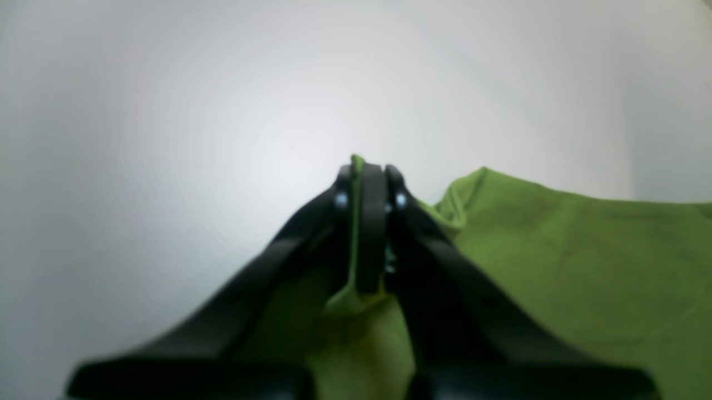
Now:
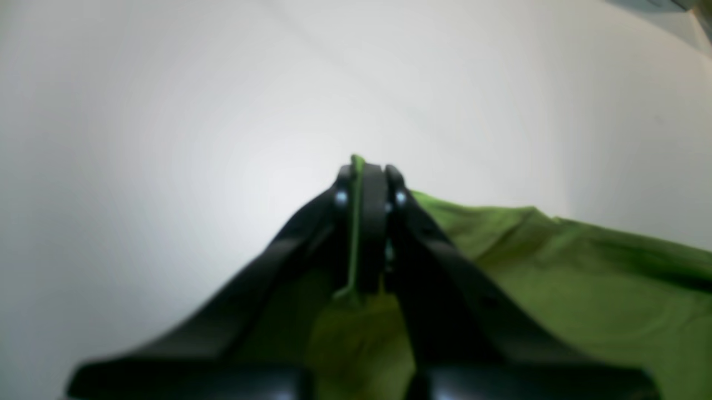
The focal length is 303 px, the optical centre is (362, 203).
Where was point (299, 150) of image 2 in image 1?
[316, 84]
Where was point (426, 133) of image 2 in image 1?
[466, 74]
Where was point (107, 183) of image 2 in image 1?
[83, 110]
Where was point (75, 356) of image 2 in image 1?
[46, 314]
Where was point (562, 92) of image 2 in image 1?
[621, 38]
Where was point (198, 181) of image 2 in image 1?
[193, 114]
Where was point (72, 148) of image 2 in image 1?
[40, 67]
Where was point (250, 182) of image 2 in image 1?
[257, 119]
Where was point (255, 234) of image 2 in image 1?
[262, 181]
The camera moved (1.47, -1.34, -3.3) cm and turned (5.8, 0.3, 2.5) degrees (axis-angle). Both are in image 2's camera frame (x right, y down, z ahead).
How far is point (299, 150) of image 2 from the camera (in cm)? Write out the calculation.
Same point in image 1: (316, 84)
Lens distortion: small
Corrected for the turn = (316, 84) rotated by (-5.8, -0.3, -2.5) degrees = (312, 120)
Disparity in y = 120 - 150 = -30 px
Pixels from centre = 120 - 203 = -83 px
Depth = (focal length * move down - pixels from centre * move ahead) / disparity = (303 * (-1.34) - (-83) * (-3.3)) / (-30) = (-406.02 - 273.9) / (-30) = -679.92 / (-30) = 22.7 cm
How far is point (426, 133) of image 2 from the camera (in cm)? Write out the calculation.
Same point in image 1: (466, 74)
Lens distortion: small
Corrected for the turn = (466, 74) rotated by (-5.8, -0.3, -2.5) degrees = (456, 105)
Disparity in x = 456 - 426 = 30 px
Pixels from centre = 456 - 362 = 94 px
Depth = (focal length * move right - pixels from centre * move ahead) / disparity = (303 * 1.47 - 94 * (-3.3)) / 30 = (445.41 - (-310.2)) / 30 = 755.61 / 30 = 25.2 cm
